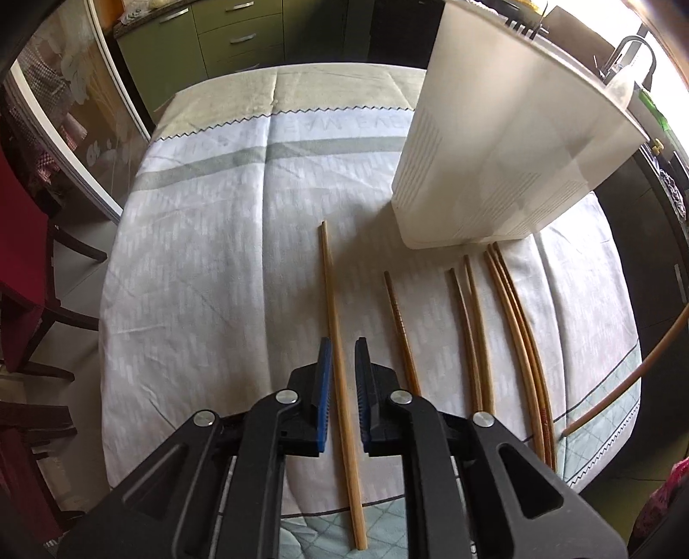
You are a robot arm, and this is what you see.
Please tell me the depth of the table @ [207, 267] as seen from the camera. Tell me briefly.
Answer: The table @ [207, 267] has a depth from the camera of 0.174 meters.
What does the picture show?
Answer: A black two-fingered gripper reaches over a cloth-covered table with several thin wooden sticks and a white container on it, with green cabinets and red chairs around it.
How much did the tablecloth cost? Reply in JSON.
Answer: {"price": null, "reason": "can't tell from the photo"}
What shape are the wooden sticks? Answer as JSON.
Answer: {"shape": "long and thin"}
